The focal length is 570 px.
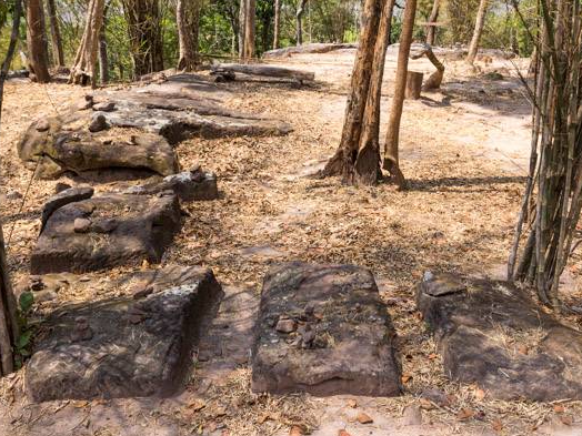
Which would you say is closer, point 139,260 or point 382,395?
point 382,395

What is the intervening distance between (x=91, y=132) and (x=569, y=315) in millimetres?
4946

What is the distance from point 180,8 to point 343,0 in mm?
20578

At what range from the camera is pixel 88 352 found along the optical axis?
8.66ft

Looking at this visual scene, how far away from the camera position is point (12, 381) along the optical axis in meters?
2.63

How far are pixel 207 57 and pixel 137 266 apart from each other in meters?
11.3

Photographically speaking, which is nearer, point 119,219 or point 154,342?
point 154,342

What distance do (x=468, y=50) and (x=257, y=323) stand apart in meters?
15.1

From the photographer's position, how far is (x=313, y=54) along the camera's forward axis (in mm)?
18188

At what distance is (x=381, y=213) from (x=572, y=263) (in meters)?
1.57

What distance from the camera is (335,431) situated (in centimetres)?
233

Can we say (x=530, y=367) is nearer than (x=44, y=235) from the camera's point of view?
Yes

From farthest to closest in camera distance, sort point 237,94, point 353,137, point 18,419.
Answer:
point 237,94
point 353,137
point 18,419

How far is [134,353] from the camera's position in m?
2.64

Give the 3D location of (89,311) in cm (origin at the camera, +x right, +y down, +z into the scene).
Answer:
(-104, 48, 296)

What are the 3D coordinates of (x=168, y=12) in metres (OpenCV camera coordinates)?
(-2.96, -4.96, 13.82)

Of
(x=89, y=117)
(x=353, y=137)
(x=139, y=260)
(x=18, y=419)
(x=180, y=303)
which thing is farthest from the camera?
(x=89, y=117)

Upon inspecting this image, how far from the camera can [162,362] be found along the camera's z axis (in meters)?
2.61

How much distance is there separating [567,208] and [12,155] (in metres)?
5.84

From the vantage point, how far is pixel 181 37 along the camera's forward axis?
11.3 metres

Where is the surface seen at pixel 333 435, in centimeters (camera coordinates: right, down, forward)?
(18, 89, 230)

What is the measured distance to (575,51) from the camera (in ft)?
8.52

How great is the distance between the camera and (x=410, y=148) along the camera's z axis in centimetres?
709
